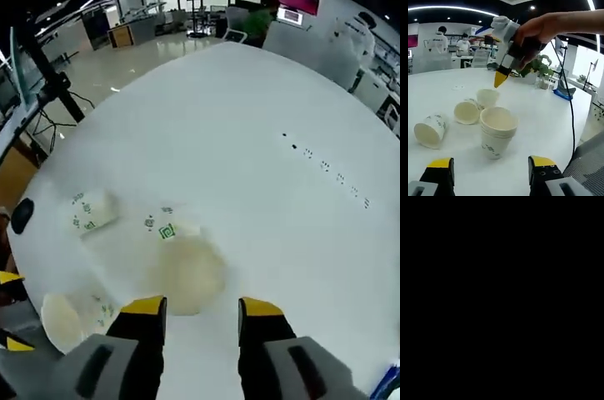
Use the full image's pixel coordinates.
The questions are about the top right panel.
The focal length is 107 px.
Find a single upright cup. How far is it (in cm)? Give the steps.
Position in the image: (487, 97)
Edge pixels: (476, 98), (498, 98)
Apparent size = 498 - 476 = 22 px
Real size ≈ 6.4 cm
Depth = focal length * real size / apparent size = 107 * 6.4 / 22 = 31.1 cm
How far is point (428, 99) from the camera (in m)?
0.422
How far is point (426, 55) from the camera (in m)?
0.826
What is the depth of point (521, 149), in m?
0.257
